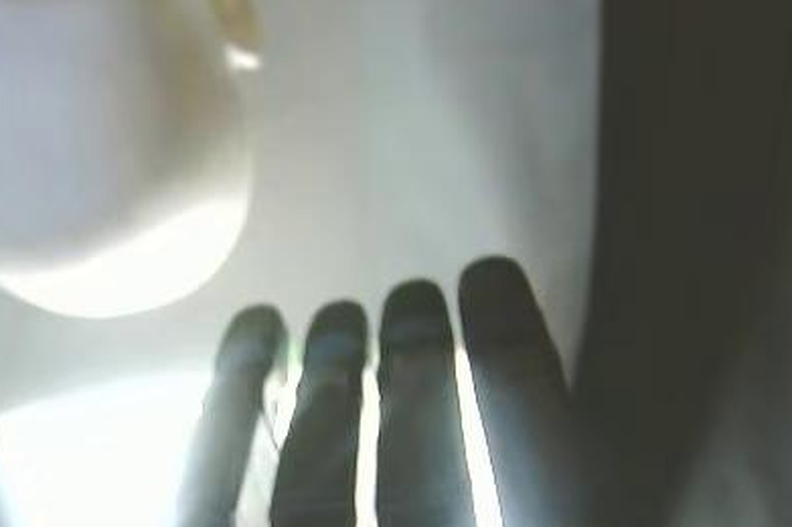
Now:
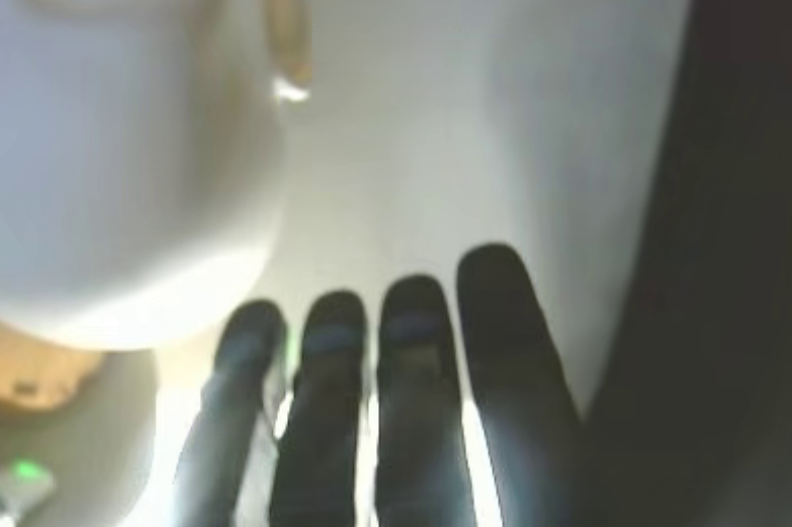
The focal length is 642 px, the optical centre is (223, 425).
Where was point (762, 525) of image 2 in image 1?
[758, 425]
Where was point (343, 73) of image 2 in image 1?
[297, 60]
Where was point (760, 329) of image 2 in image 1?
[722, 237]
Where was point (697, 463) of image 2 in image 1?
[688, 377]
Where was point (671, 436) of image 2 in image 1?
[659, 356]
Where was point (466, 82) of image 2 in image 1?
[410, 50]
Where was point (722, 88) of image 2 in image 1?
[644, 19]
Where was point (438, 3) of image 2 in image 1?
out of view
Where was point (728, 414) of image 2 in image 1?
[707, 324]
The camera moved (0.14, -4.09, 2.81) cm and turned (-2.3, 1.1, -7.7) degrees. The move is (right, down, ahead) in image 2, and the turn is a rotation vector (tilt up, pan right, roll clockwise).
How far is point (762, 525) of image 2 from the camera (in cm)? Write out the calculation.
Match in image 1: (758, 425)
Lens distortion: too large to triangulate
Depth ~ 48.0 cm
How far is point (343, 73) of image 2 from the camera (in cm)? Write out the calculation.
Match in image 1: (297, 60)
Lens distortion: too large to triangulate
Depth ~ 43.1 cm
